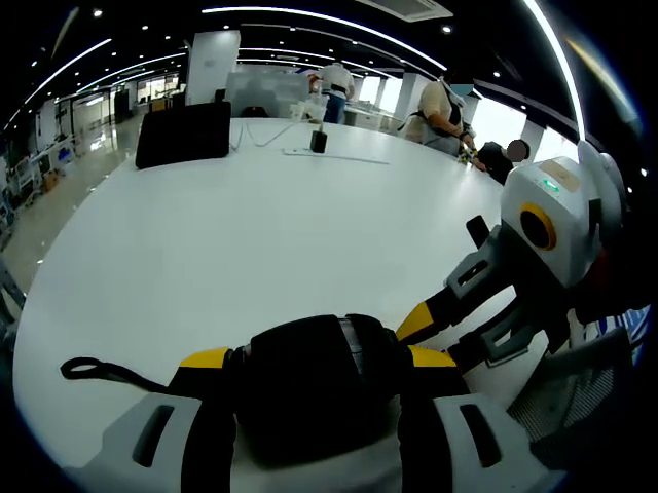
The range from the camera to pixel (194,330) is 15 centimeters.
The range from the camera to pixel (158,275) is 18 centimeters.
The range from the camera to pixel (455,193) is 57 centimeters.
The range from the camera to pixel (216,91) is 359 centimeters.
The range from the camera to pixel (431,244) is 31 centimeters.
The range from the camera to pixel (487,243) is 14 centimeters.
